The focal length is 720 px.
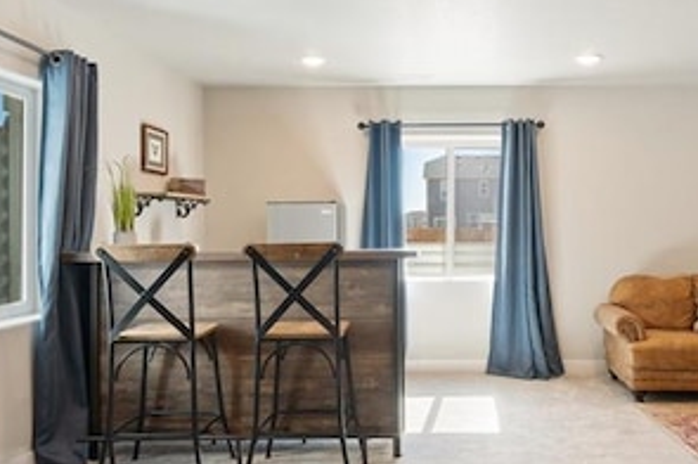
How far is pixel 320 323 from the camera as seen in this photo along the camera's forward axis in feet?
11.9

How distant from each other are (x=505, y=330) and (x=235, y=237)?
98.4 inches

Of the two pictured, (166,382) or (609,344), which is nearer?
(166,382)

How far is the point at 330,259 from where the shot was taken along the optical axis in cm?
359

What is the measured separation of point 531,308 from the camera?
19.6 ft

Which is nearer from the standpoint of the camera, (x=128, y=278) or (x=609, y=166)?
(x=128, y=278)

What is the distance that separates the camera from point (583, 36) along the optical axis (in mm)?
4536

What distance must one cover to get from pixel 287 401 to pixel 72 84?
6.61 ft

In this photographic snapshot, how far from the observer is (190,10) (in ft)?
13.9

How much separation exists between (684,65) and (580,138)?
116cm

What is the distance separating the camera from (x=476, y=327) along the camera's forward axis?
6.31m

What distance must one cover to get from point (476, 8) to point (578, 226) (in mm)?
2762

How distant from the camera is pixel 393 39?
472 centimetres

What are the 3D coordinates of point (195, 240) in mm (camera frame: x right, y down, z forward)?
(-1207, 70, 6138)

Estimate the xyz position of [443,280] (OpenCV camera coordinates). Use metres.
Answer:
(0.87, 0.43, 6.40)

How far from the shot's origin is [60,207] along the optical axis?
13.0 ft

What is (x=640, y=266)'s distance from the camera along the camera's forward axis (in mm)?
6058

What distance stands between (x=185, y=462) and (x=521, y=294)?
3.12 meters

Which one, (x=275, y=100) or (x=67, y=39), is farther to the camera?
(x=275, y=100)

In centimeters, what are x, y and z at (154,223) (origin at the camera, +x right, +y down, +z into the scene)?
(-134, -6, 540)

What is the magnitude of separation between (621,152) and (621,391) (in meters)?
2.09
